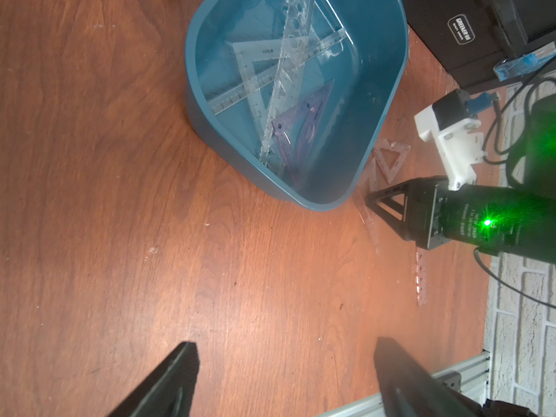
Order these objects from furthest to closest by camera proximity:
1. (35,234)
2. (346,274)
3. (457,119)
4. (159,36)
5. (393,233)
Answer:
(393,233), (346,274), (457,119), (159,36), (35,234)

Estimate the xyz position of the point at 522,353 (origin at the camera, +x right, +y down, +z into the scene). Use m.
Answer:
(0.614, 0.340, 0.546)

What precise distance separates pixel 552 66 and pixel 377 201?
1.232ft

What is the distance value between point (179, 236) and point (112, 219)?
0.047 m

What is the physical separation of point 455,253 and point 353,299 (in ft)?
1.040

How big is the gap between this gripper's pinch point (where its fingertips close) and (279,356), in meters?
0.188

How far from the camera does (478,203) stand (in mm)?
220

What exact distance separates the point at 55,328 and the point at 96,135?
12.5 centimetres

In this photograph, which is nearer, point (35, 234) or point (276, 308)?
point (35, 234)

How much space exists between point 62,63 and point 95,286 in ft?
0.466

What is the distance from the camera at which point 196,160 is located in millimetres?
206

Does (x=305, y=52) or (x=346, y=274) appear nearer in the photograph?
(x=305, y=52)

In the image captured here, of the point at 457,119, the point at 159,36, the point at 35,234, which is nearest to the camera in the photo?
the point at 35,234

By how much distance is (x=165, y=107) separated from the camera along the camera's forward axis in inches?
7.60

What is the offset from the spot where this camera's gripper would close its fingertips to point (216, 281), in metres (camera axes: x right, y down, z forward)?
(-0.061, 0.011, 0.122)

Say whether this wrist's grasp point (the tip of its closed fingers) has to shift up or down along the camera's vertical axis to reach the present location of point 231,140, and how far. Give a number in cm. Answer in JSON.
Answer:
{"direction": "up", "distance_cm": 9.3}

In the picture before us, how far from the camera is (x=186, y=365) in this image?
0.278 ft

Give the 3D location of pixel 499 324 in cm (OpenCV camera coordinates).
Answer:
(59.5, 29.1, 58.7)

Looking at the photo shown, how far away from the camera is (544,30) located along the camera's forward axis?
32.1cm

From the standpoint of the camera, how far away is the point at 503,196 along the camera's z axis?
0.209 m

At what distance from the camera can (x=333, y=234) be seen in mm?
291

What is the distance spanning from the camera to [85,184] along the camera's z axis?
0.169 metres

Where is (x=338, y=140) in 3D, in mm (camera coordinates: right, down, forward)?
(68, -70, 259)

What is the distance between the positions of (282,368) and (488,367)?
69.0 centimetres

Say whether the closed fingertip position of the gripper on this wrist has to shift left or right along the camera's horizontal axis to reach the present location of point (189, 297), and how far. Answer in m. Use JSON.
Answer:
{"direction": "left", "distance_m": 0.080}

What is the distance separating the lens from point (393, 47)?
263 mm
